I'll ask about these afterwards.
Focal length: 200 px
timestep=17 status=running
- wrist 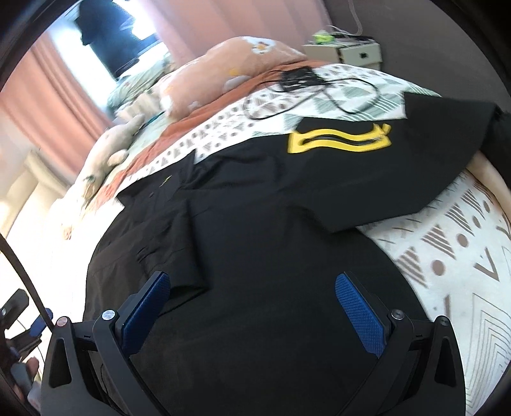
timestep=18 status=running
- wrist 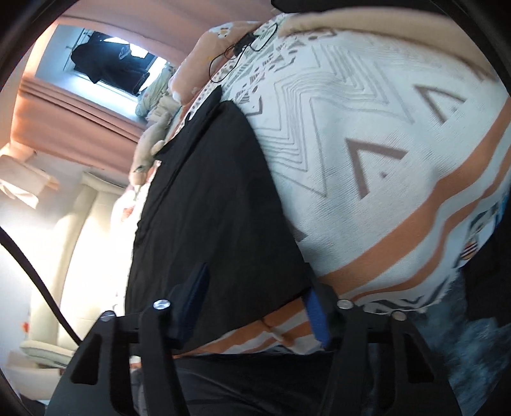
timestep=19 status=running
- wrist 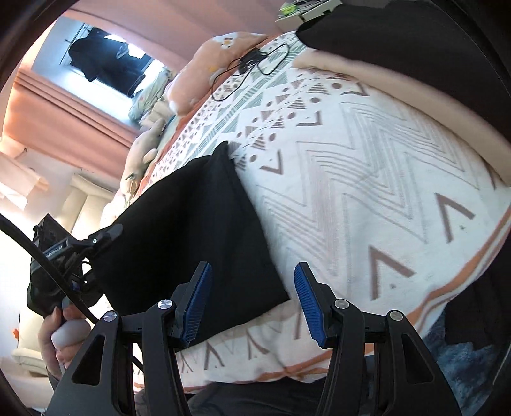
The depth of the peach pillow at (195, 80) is 80.6 cm.
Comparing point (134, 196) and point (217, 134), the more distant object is point (134, 196).
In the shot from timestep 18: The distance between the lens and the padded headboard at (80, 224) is 126.8 cm.
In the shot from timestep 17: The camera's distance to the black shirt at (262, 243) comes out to 22.8 cm.
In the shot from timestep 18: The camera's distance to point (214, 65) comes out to 80.3 cm.
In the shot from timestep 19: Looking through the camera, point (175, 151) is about 75.1 cm away.
